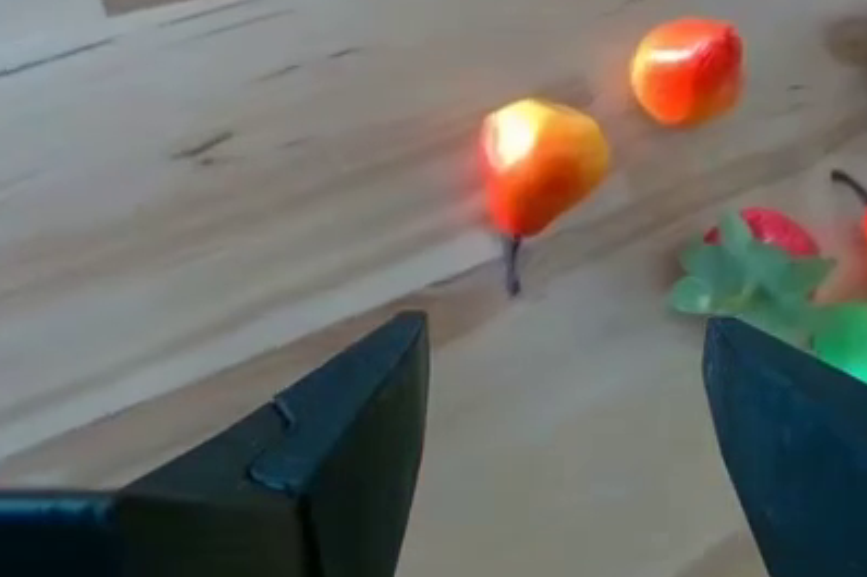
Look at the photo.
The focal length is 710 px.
Prompt: State the lateral offset of the small round orange toy fruit at [685, 68] with respect to the gripper tips. I need it in cm. Roughly is fine. Reply in plain English.
Response: From here, 4 cm right.

Prompt: Report the distance the small round orange toy fruit at [685, 68] lies ahead of the fingertips along the gripper's heading. I need it in cm. Roughly is fine. Reply in plain English.
Response: Looks like 9 cm.

Prompt: In the gripper's own coordinates, how far up or down is the small round orange toy fruit at [685, 68] from its approach axis, in cm? Roughly is fine. Reply in plain English.
Response: Go 3 cm up.

